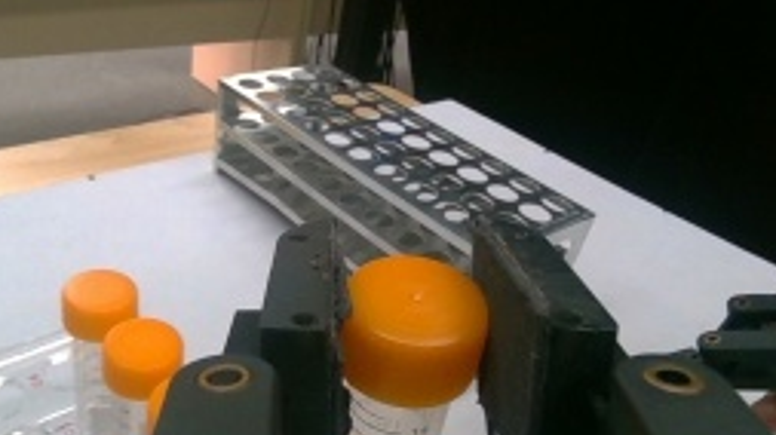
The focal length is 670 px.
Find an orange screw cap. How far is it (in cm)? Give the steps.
Location: (99, 292)
Edges: (62, 306), (136, 306)
Span in the image = 136 - 62 = 74 px
Actual span ≈ 2.0 cm
Distance = focal length × actual span / span in the image = 670 × 2.0 / 74 = 18.1 cm
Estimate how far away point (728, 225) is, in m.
1.122
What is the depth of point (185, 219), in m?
0.444
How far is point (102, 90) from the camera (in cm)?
227.4
